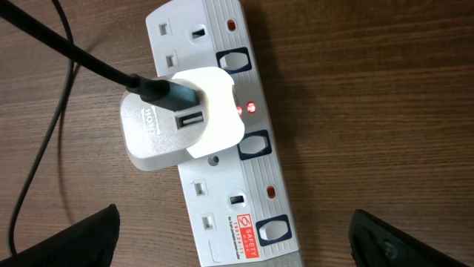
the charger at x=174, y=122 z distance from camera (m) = 0.12
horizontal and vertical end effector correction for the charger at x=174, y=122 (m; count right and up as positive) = [-0.03, 0.03]
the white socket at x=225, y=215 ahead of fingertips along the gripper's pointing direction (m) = 0.04
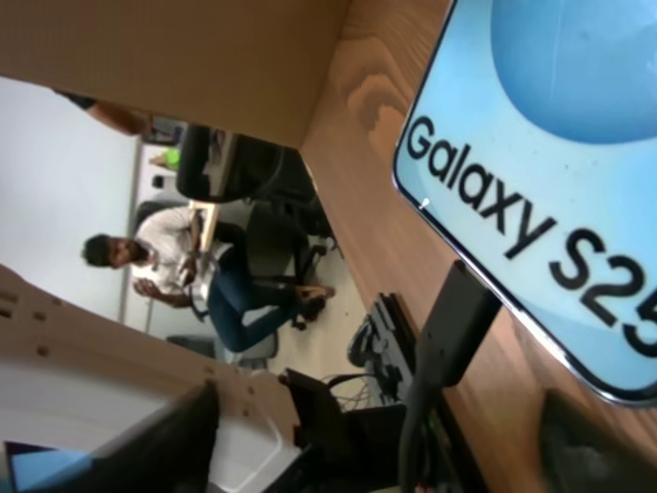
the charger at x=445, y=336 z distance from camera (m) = 0.09
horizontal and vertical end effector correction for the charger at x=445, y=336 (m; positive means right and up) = [0.01, 0.02]
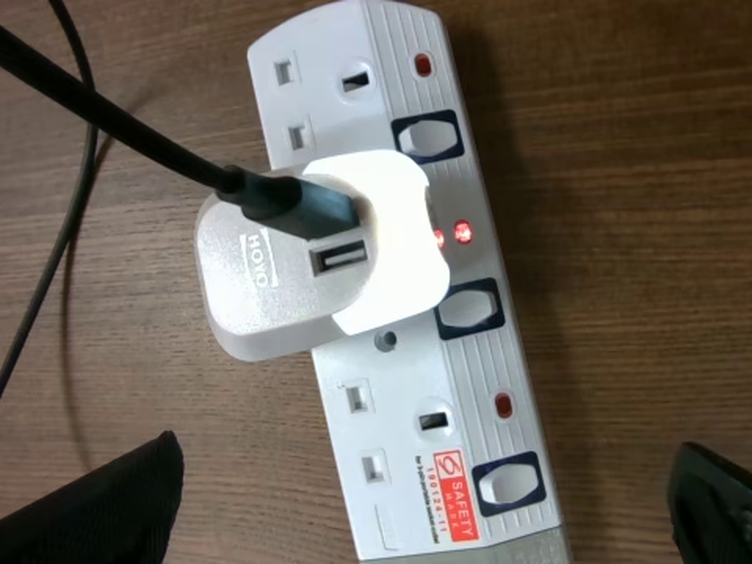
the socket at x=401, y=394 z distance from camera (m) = 0.16
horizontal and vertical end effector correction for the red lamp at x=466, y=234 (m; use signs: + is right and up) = [0.01, 0.02]
